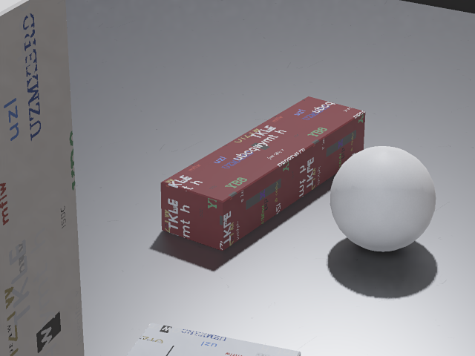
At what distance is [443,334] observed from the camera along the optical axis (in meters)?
0.764

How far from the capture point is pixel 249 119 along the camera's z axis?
3.418 feet

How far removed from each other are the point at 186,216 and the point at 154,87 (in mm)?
264

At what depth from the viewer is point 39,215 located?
0.462 m

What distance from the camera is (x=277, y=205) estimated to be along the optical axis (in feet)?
2.932

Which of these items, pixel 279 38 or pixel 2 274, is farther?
pixel 279 38

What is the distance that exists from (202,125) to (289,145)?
0.446ft

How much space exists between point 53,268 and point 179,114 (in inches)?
22.71

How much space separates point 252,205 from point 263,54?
33.0 cm

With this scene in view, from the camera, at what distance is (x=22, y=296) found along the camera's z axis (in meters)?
0.461

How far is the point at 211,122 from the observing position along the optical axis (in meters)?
1.035

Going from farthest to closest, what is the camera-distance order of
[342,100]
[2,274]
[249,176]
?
[342,100] → [249,176] → [2,274]

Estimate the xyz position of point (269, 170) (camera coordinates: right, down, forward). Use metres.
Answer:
(0.021, -0.005, 0.874)

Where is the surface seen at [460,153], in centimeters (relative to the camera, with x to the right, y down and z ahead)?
(16.5, -1.8, 98.6)

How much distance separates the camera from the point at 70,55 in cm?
116.6

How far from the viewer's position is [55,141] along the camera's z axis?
46.3 centimetres

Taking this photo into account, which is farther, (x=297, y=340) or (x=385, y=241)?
(x=385, y=241)
